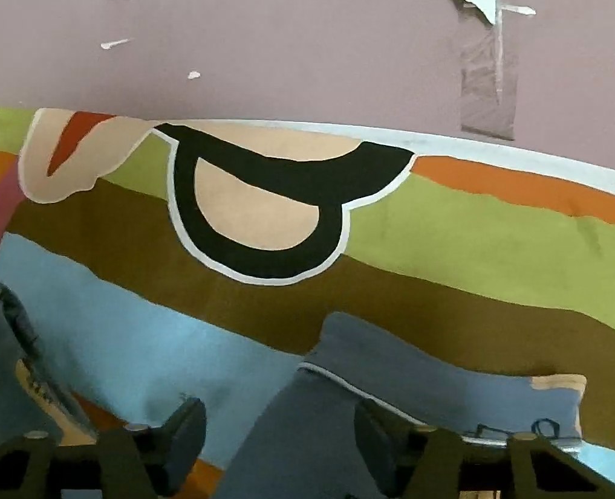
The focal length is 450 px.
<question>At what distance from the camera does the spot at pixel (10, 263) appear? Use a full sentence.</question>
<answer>Seen from the camera, the spot at pixel (10, 263) lies at a depth of 226 mm.</answer>
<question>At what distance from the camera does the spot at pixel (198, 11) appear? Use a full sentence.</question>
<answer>Seen from the camera, the spot at pixel (198, 11) lies at a depth of 303 mm.</answer>
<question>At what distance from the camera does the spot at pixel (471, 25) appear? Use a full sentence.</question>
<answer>Seen from the camera, the spot at pixel (471, 25) lies at a depth of 282 mm.</answer>
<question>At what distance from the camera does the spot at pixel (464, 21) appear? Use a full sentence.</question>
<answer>Seen from the camera, the spot at pixel (464, 21) lies at a depth of 281 mm.</answer>
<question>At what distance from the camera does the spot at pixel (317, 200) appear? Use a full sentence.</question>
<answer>Seen from the camera, the spot at pixel (317, 200) lies at a depth of 268 mm.</answer>
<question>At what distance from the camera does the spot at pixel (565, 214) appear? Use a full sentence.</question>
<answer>Seen from the camera, the spot at pixel (565, 214) lies at a depth of 253 mm.</answer>
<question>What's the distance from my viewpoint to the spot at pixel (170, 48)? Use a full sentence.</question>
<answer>In this image, the depth of the spot at pixel (170, 48) is roughly 326 mm.</answer>
